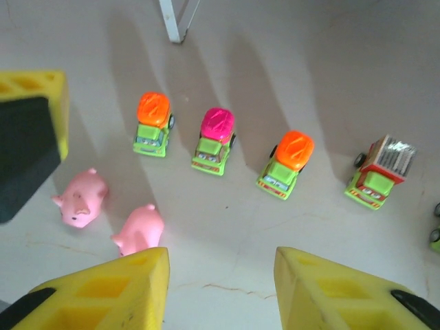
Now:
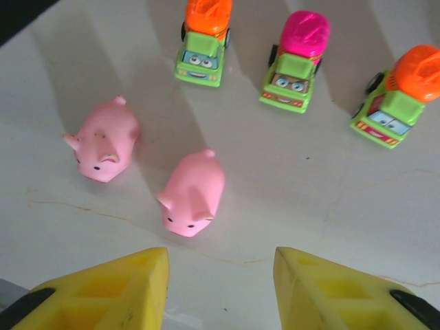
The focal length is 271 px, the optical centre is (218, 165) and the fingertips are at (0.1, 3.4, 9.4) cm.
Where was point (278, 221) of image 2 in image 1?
[204, 254]
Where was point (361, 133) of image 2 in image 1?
[263, 188]
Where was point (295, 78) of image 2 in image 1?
[209, 154]
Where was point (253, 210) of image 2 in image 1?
[186, 246]
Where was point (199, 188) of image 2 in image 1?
[142, 232]
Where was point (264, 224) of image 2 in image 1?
[194, 256]
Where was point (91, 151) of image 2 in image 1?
[70, 207]
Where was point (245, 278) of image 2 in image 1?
[179, 297]
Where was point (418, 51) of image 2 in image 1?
[288, 136]
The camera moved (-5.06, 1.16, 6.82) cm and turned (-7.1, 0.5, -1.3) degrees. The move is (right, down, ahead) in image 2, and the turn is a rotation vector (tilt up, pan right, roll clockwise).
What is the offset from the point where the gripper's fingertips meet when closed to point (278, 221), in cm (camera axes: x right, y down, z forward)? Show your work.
Same point in image 1: (204, 254)
Lens distortion: small
Corrected for the turn = (204, 254) rotated by (7.1, -0.5, 1.3) degrees = (201, 218)
Shift in x = 201 - 278 = -77 px
Pixels from centre = 201 - 218 = -17 px
Depth = (focal length * move right - pixels from centre * move ahead) / shift = (271 * (-5.06) - (-17) * 6.82) / (-77) = (-1371.26 - (-115.94)) / (-77) = -1255.32 / (-77) = 16.3 cm
Right of the camera = (x - centre x) * depth / focal length = (278 - 218) * 16.3 / 271 = 3.6 cm
Down from the camera = (y - centre y) * depth / focal length = (221 - 165) * 16.3 / 271 = 3.4 cm
From the fingertips = (right, down, depth) - fingertips = (3.6, 3.4, 16.3) - (0.1, 3.4, 9.4) = (3.5, 0.0, 6.9) cm
Would the fingertips close on that exact spot? no
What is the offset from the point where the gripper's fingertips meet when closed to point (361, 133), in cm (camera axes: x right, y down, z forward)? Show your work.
Same point in image 1: (263, 188)
Lens distortion: small
Corrected for the turn = (263, 188) rotated by (7.1, -0.5, 1.3) degrees = (260, 155)
Shift in x = 260 - 361 = -101 px
Pixels from centre = 260 - 218 = 42 px
Depth = (focal length * move right - pixels from centre * move ahead) / shift = (271 * (-5.06) - 42 * 6.82) / (-101) = (-1371.26 - 286.44) / (-101) = -1657.7 / (-101) = 16.4 cm
Right of the camera = (x - centre x) * depth / focal length = (361 - 218) * 16.4 / 271 = 8.7 cm
Down from the camera = (y - centre y) * depth / focal length = (133 - 165) * 16.4 / 271 = -1.9 cm
From the fingertips = (right, down, depth) - fingertips = (8.7, -1.9, 16.4) - (0.1, 3.4, 9.4) = (8.6, -5.3, 7.0) cm
Would the fingertips close on that exact spot? no
